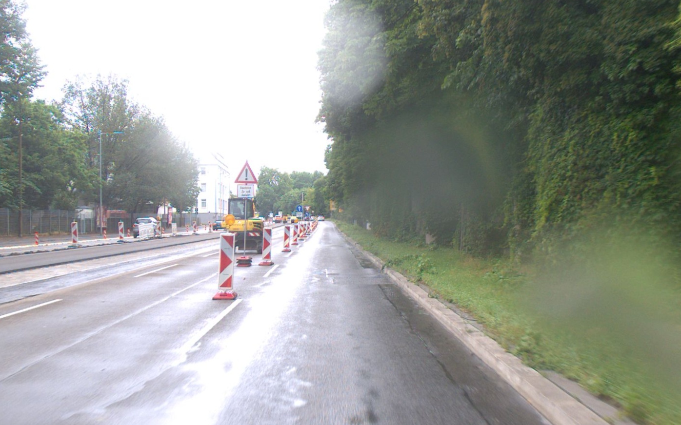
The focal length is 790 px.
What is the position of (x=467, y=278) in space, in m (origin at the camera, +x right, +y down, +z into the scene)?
(2.67, 1.32, 16.55)

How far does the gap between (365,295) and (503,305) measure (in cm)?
507

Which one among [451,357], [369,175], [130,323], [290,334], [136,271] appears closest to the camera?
[451,357]

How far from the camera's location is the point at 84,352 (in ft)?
31.4

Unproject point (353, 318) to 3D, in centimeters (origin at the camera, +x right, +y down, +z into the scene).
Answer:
(22, 165, 1275)

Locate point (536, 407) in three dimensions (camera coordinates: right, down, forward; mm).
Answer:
(1706, 1619, 6811)

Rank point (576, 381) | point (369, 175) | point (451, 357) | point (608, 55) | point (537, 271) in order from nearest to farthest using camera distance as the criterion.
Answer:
1. point (576, 381)
2. point (451, 357)
3. point (608, 55)
4. point (537, 271)
5. point (369, 175)

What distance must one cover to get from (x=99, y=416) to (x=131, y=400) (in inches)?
19.9

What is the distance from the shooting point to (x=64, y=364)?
842 cm

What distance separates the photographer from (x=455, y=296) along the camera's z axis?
13.9m

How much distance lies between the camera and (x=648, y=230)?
13521mm

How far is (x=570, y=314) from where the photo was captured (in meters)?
9.92

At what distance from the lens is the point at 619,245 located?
13.9 m

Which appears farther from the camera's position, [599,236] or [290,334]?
[599,236]

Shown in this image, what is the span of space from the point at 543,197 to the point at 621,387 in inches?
388

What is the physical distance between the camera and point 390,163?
57.2 metres

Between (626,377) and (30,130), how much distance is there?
7400 cm

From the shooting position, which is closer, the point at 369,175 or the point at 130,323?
the point at 130,323

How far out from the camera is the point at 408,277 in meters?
19.3

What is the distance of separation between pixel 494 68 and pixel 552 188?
148 inches

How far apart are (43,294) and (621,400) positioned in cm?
1330

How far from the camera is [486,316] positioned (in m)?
11.0

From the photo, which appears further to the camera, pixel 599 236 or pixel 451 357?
pixel 599 236
